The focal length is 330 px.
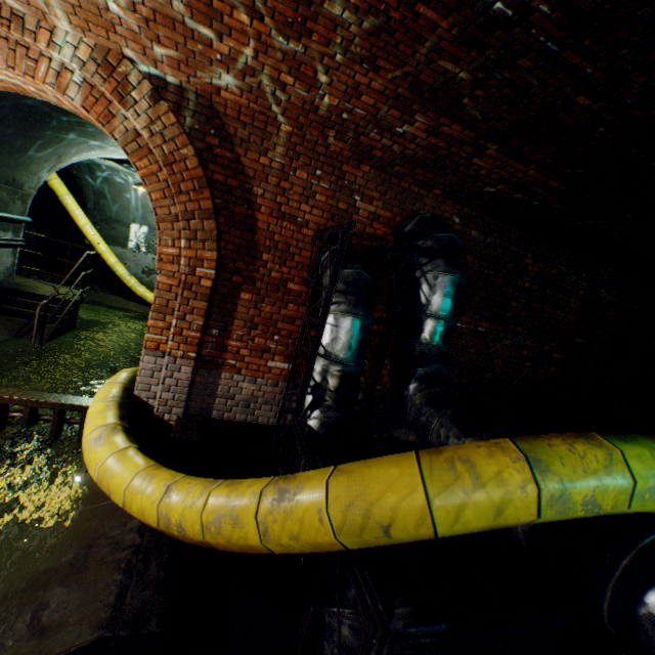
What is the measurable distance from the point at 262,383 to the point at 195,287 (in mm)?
1546

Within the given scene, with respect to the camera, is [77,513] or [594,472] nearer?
[594,472]

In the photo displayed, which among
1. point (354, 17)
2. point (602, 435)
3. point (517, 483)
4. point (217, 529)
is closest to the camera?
point (517, 483)

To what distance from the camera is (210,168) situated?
12.5 feet

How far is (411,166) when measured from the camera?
13.6 ft

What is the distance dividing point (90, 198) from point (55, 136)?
19.3ft

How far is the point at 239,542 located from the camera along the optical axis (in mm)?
1994

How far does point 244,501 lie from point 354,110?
12.1 feet

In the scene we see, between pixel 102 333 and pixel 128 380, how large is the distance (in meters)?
6.32

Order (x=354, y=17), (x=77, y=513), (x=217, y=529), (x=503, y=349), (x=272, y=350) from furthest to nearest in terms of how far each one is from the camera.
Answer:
(x=503, y=349) > (x=272, y=350) > (x=77, y=513) > (x=354, y=17) > (x=217, y=529)

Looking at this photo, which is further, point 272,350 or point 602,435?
point 272,350

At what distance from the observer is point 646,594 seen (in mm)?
1485

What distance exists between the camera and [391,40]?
2521mm

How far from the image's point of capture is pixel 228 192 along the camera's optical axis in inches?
154

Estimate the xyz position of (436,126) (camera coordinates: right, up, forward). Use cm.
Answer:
(113, 208, 338)

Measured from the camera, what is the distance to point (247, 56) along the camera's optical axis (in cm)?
301

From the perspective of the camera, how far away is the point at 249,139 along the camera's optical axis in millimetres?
3865

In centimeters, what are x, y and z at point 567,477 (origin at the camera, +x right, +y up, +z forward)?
(115, -72, 156)

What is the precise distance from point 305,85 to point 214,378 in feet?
11.4

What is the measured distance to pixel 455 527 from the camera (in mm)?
1566

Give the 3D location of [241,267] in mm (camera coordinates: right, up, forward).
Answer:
(-1091, 756, 4133)

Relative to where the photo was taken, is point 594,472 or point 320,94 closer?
point 594,472

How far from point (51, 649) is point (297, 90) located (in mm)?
4843
